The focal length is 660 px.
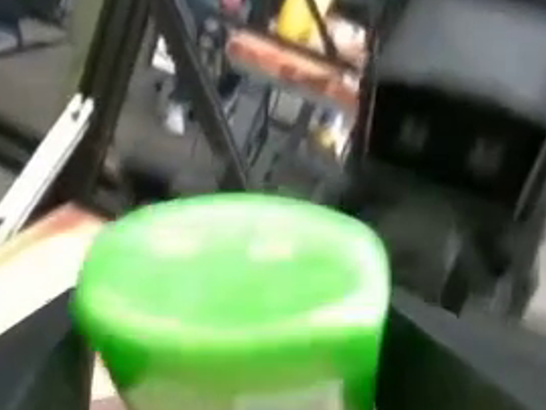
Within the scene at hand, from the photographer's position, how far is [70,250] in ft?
1.848

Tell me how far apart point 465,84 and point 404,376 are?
0.095m

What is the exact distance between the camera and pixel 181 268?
0.091 meters

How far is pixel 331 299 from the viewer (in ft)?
0.283

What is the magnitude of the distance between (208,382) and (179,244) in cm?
2.1

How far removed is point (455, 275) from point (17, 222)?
1.479 feet

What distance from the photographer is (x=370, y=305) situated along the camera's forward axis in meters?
0.087

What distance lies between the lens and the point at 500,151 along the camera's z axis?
7.10 inches

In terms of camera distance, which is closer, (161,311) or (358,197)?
(161,311)

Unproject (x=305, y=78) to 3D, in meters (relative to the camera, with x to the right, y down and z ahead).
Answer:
(0.070, -0.296, 1.572)

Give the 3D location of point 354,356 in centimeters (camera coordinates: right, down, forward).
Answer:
(1.0, 1.9, 8.8)

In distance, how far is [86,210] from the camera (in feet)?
2.077

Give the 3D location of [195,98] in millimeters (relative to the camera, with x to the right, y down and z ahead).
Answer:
(-68, -93, 573)

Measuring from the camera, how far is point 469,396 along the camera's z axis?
0.083 metres

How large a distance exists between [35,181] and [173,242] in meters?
0.503

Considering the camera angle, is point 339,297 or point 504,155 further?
point 504,155

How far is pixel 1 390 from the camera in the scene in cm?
6.7

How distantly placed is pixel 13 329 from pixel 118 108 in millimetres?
534

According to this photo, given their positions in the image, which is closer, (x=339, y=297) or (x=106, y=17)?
(x=339, y=297)

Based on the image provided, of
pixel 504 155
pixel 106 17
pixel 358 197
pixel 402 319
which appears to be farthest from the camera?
pixel 106 17

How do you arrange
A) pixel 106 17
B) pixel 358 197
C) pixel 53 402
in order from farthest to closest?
1. pixel 106 17
2. pixel 358 197
3. pixel 53 402

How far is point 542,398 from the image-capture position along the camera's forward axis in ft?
0.242
